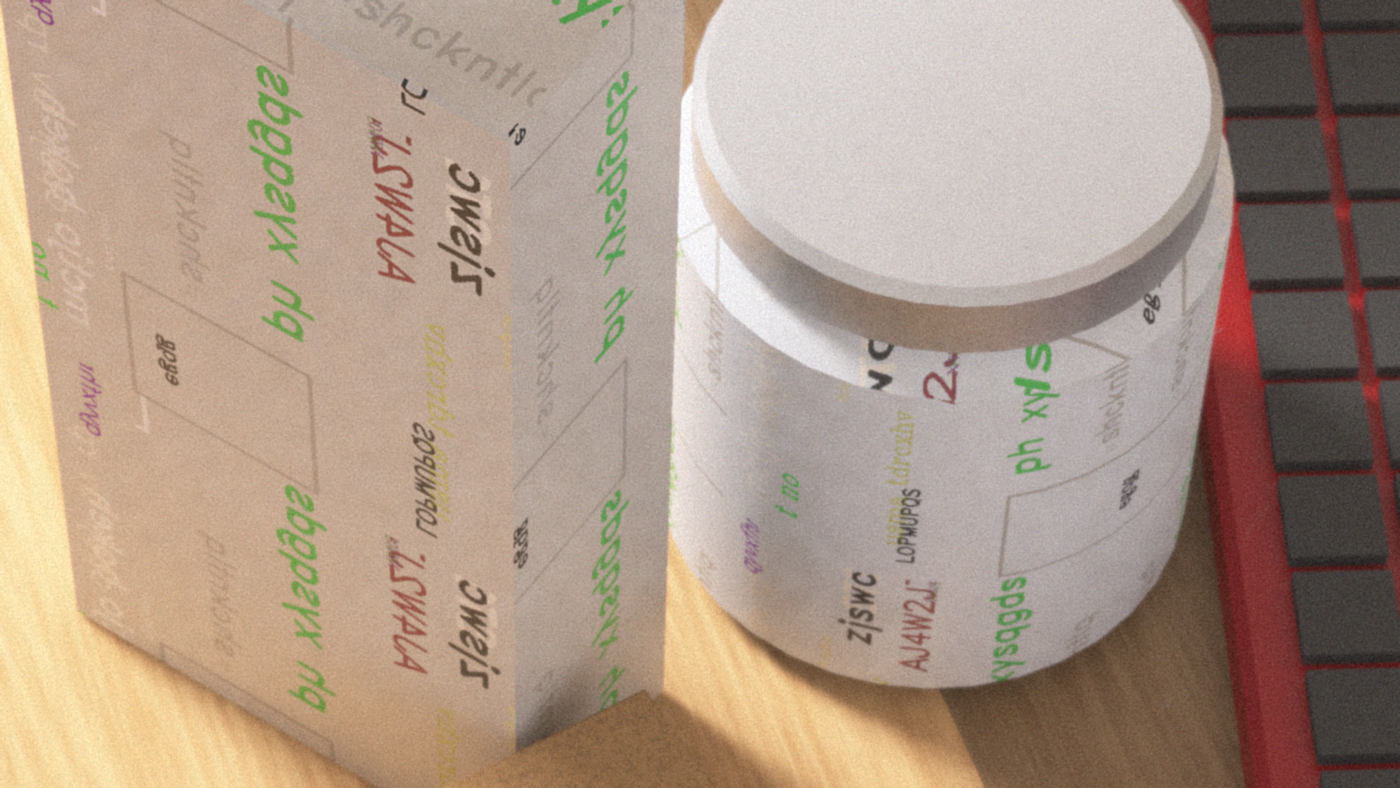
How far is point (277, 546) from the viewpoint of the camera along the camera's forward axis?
2.565ft

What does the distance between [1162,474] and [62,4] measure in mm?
199

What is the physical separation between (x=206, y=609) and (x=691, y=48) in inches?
6.34

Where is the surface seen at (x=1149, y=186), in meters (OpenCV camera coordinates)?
(0.066, -0.031, 0.765)

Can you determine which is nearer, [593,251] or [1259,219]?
[593,251]

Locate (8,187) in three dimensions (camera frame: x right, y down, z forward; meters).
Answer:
(-0.119, -0.036, 0.891)

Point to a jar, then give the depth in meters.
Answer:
(942, 323), 0.756 meters

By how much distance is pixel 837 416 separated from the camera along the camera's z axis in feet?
2.540

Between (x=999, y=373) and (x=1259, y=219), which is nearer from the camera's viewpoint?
(x=999, y=373)

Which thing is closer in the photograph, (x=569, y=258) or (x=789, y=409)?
(x=569, y=258)

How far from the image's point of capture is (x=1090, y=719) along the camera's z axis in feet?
2.725

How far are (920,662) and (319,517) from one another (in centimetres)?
10.7

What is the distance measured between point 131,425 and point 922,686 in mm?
135

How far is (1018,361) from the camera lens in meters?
0.765

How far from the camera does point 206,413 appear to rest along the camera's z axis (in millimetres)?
766

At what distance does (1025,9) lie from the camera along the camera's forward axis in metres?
0.786

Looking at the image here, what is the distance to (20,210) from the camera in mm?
888

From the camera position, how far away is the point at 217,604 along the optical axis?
0.806 meters
